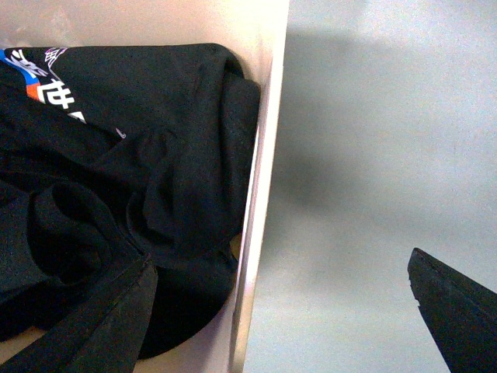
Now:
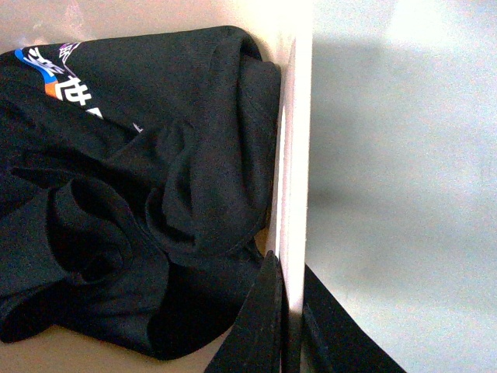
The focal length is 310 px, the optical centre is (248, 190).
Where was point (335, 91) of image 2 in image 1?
[305, 82]
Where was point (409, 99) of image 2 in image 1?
[379, 94]
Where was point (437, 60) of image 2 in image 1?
[406, 55]
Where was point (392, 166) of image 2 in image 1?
[360, 161]
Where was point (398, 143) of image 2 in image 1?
[367, 138]
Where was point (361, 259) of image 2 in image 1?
[328, 255]
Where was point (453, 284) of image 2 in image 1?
hidden
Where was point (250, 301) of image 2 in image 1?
on the gripper
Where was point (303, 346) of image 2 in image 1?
on the gripper
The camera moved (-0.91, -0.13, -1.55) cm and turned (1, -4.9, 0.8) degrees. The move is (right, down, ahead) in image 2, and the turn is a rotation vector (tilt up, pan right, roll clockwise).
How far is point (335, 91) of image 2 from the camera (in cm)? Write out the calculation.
Match in image 1: (305, 82)
Lens distortion: small
With the camera's turn undone = (305, 82) rotated by (-1, 4.9, -0.8) degrees = (331, 85)
Disparity in y = 85 − 91 = -6 px, too small to triangulate
Estimated depth ≈ 35.1 cm
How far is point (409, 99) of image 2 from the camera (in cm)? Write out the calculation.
Match in image 1: (379, 94)
Lens distortion: small
With the camera's turn undone = (379, 94) rotated by (-1, 4.9, -0.8) degrees = (409, 94)
Disparity in y = 94 − 99 = -5 px, too small to triangulate
Estimated depth ≈ 34.5 cm
